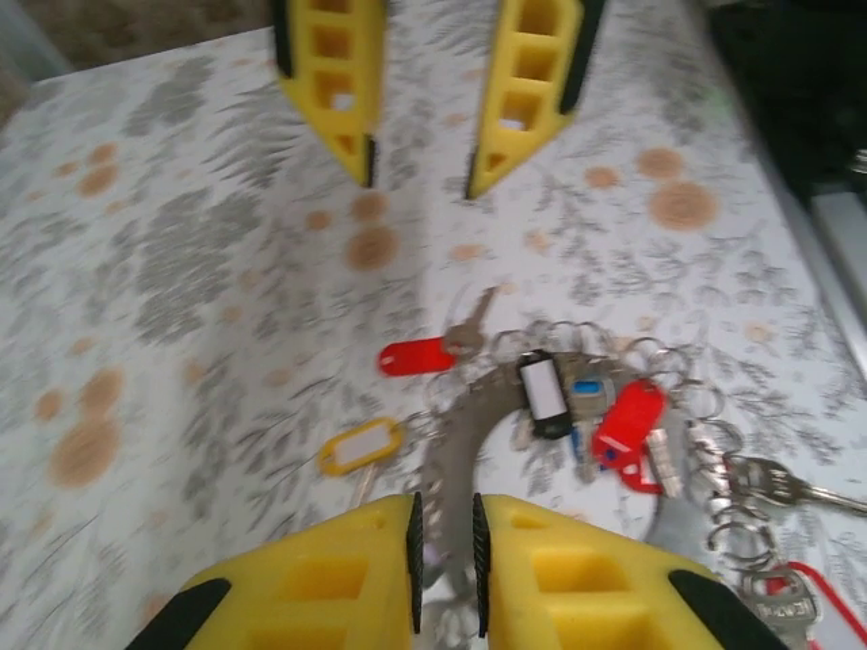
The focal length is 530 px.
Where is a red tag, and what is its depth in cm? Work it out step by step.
Location: (408, 358)
Opposite edges: (378, 361), (447, 353)
Apparent span = √((447 - 378)² + (361 - 353)²) = 69 px
Actual span ≈ 4.1 cm
Distance = focal length × actual span / apparent span = 530 × 4.1 / 69 = 31.5 cm
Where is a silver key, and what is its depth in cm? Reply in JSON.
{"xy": [766, 480], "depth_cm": 23.4}
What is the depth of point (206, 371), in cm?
33.8
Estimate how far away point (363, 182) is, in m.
0.16
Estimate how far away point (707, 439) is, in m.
0.25
